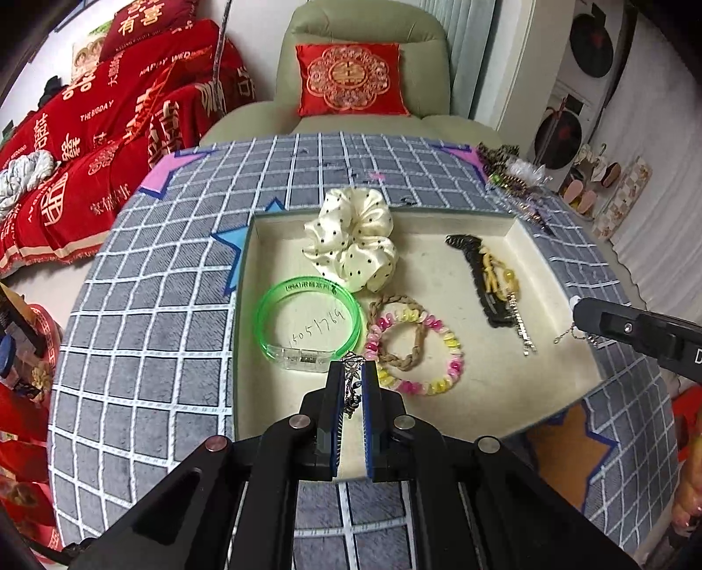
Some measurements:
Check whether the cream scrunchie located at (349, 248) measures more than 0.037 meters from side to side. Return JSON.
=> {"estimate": true}
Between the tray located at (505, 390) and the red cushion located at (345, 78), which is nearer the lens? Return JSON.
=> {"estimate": "tray"}
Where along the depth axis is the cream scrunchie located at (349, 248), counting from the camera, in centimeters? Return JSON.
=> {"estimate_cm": 19.0}
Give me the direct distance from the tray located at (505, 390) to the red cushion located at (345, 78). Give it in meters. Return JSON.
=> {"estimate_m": 1.042}
